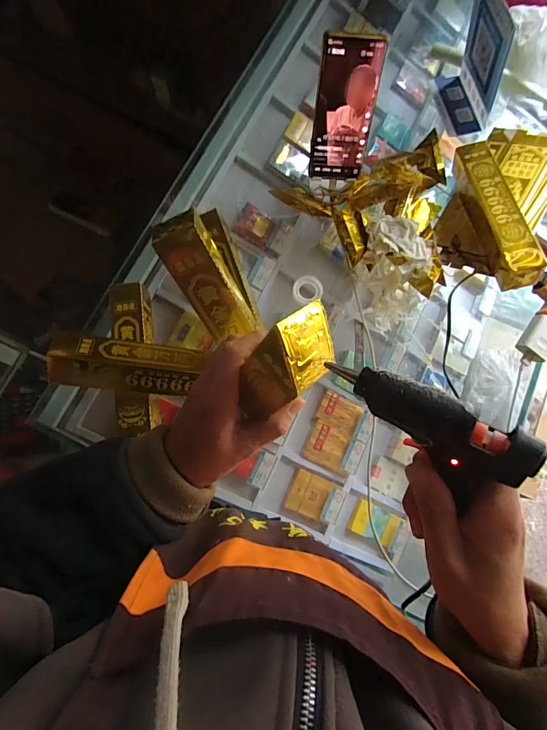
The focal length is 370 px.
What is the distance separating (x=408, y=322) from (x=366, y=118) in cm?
33.5

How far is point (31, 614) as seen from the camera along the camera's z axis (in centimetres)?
21.4

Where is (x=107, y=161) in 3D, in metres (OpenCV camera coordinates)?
(-0.569, -0.698, 1.272)

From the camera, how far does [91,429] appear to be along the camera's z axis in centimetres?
51.4

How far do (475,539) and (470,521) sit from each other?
1.0 centimetres

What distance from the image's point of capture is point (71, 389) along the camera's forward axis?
499mm

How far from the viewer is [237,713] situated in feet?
0.54

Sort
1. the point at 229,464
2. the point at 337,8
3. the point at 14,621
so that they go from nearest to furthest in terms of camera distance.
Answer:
the point at 14,621
the point at 229,464
the point at 337,8

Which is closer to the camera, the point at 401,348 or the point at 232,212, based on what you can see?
the point at 232,212

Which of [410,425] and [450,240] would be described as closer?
[410,425]

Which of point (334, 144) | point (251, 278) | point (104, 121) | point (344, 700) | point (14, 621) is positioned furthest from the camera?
point (104, 121)

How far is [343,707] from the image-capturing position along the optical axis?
17.3 centimetres

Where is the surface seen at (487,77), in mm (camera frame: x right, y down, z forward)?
(302, -406, 523)

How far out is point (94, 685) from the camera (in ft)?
0.61

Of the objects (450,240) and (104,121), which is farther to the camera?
(104,121)

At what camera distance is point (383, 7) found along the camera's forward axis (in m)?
0.68

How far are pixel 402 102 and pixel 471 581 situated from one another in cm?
79.5

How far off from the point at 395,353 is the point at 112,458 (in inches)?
20.11

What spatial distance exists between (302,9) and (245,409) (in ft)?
2.48

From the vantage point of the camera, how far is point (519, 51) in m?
0.56

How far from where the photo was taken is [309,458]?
600 millimetres

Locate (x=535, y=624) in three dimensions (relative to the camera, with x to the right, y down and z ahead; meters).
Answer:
(0.165, 0.163, 0.233)

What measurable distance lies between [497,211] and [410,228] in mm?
107
